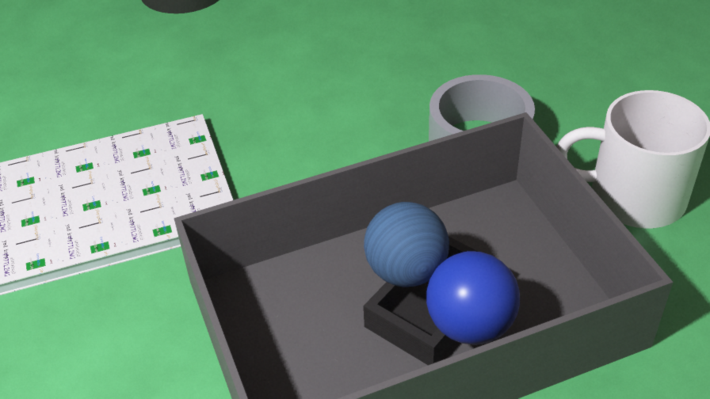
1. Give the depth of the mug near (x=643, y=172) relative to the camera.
I'd say 71.3cm.
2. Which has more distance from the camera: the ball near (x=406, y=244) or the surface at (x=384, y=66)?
The surface at (x=384, y=66) is more distant.
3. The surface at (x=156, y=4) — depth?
Around 100.4cm.
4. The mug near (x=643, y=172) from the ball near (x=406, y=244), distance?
I get 21.6cm.
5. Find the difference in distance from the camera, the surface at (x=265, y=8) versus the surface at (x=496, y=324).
Around 40.3cm, I think.
